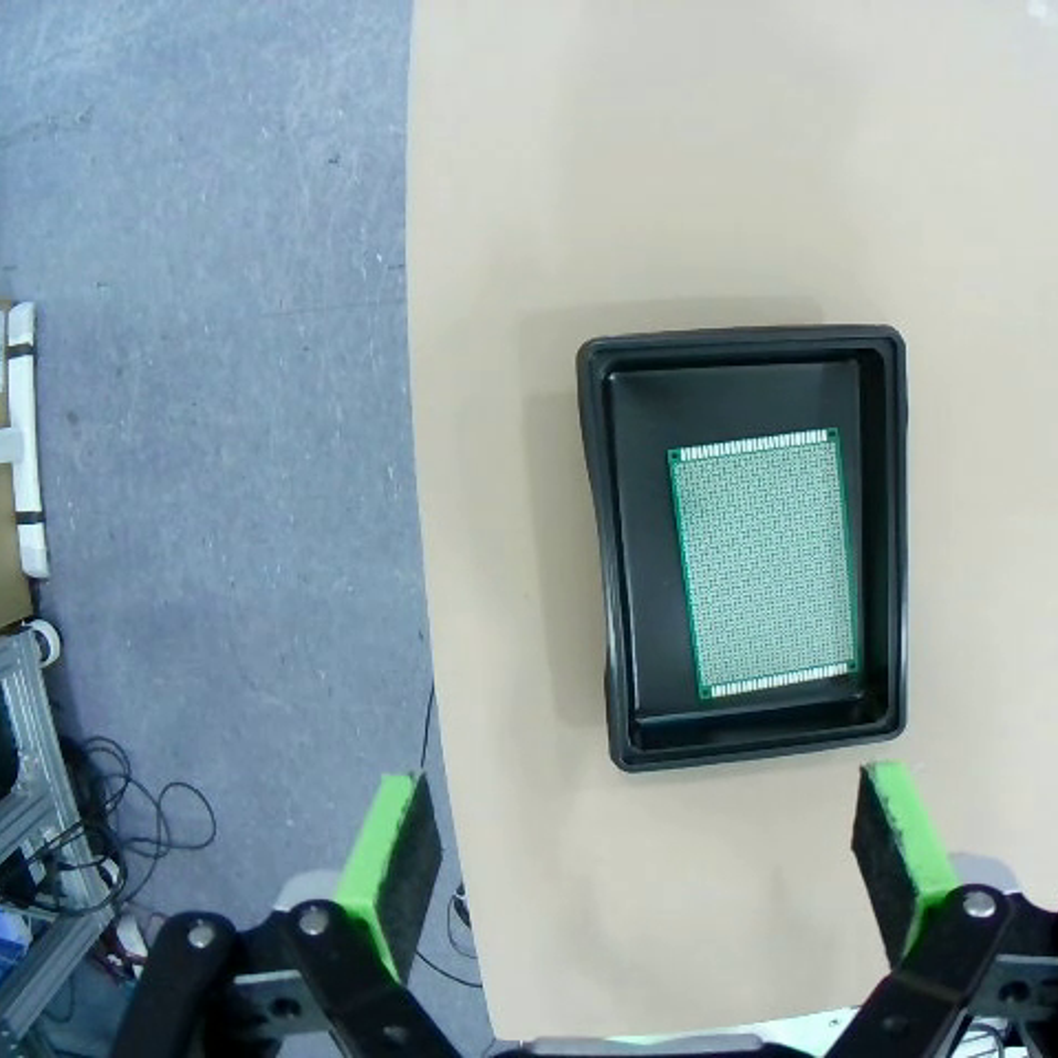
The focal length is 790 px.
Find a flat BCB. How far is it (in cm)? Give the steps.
Pixel: (763, 563)
Edge pixels: (751, 440), (783, 685)
Size in pixels = √((783 - 751)² + (685 - 440)²) = 247 px
Real size ≈ 11.7 cm
Depth = focal length × real size / size in pixels = 790 × 11.7 / 247 = 37.4 cm
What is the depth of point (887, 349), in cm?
31.9
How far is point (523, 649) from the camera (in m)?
0.360
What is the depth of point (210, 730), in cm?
123.4
